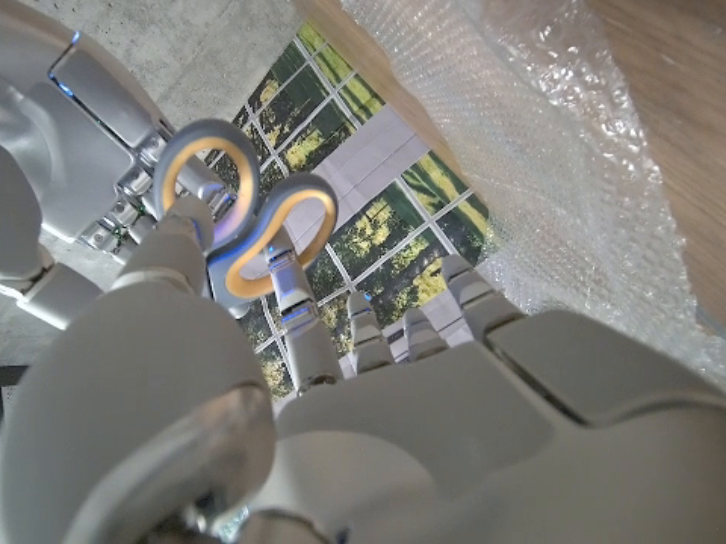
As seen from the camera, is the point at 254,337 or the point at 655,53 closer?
the point at 655,53

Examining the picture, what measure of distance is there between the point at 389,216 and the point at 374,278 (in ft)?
0.399

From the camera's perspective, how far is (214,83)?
2.832ft

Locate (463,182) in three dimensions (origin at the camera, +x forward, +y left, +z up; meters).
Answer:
(0.676, -0.182, 0.154)

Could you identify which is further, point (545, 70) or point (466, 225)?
point (466, 225)

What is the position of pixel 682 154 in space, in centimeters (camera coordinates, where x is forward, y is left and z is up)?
(22.3, -17.6, 6.0)

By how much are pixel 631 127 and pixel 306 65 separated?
844 mm

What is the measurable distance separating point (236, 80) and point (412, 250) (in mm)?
662

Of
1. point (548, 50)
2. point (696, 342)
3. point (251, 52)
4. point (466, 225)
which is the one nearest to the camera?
point (548, 50)

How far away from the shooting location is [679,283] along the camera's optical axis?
0.727 ft

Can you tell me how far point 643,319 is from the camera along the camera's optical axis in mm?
286

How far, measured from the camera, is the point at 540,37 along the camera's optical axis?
0.180m

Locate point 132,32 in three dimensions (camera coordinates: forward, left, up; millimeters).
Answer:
(677, 505, 483)

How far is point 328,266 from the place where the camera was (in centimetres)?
74.1

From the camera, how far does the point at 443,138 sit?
0.585 metres

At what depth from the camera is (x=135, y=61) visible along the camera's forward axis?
0.714 metres

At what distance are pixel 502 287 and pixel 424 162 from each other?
0.272 meters

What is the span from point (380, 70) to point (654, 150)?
482 millimetres

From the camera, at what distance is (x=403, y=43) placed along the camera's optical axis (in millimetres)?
422

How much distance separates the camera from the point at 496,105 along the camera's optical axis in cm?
34.8

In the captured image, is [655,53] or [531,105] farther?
[531,105]

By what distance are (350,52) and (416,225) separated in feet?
1.183

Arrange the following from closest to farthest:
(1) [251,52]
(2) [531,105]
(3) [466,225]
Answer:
(2) [531,105]
(3) [466,225]
(1) [251,52]
